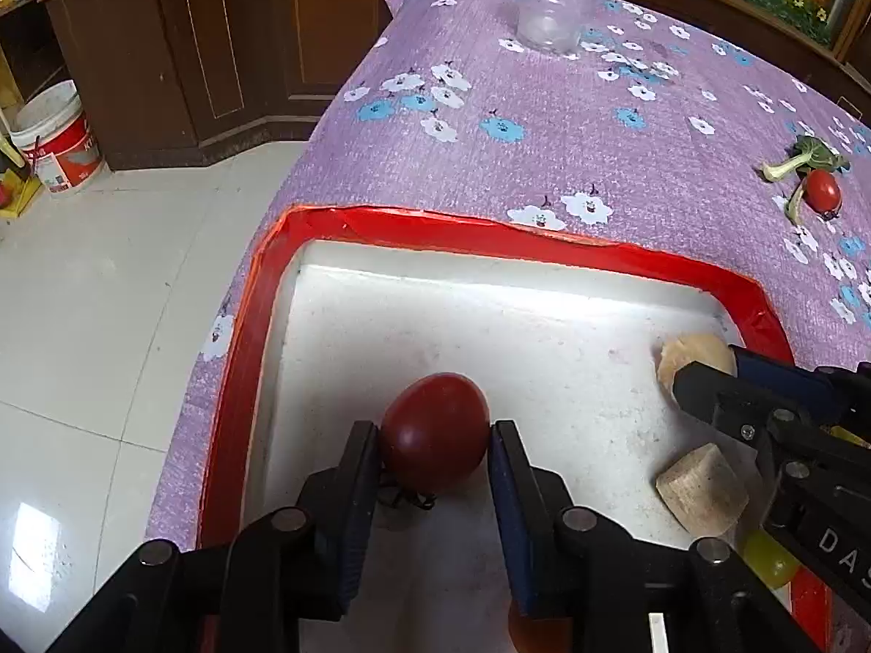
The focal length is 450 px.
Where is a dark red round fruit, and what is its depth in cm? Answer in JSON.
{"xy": [437, 424], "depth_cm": 10.9}
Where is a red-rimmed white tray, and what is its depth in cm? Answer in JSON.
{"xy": [498, 231], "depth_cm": 15.0}
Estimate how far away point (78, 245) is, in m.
1.094
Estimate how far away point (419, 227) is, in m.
0.149
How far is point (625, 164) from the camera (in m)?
0.242
